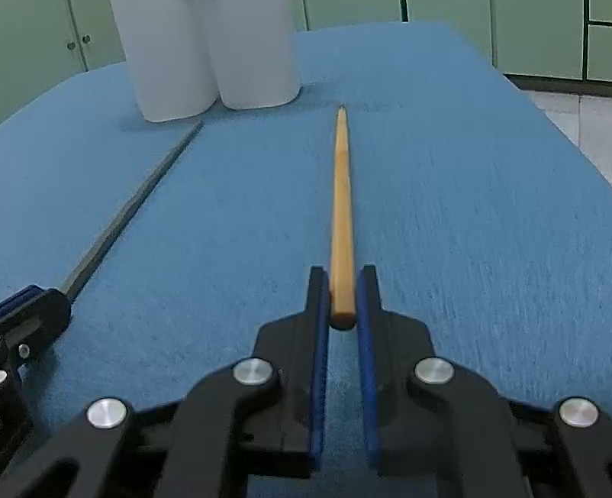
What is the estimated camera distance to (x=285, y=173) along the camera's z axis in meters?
0.264

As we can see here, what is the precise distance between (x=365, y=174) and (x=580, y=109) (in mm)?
1549

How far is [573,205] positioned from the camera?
0.636 feet

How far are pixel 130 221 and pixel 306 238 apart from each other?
105 millimetres

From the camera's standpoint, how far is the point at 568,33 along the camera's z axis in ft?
4.553

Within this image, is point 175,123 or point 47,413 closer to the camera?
point 47,413

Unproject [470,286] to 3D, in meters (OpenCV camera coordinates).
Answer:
(0.061, 0.015, 0.169)

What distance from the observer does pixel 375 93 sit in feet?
1.141

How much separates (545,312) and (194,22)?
0.322m

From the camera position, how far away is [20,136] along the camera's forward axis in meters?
0.428

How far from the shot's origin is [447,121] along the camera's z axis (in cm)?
28.7

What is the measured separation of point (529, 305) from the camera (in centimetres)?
15.4

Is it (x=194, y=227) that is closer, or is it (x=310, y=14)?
(x=194, y=227)

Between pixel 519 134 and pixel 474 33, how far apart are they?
1.608 m

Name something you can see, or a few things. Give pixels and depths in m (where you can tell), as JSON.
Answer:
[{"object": "wooden chopstick", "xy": [340, 188]}, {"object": "table", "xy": [493, 203], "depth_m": 0.207}]

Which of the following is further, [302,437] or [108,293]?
[108,293]

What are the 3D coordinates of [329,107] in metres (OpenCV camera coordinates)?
(0.017, -0.105, 0.338)

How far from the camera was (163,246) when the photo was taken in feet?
0.732
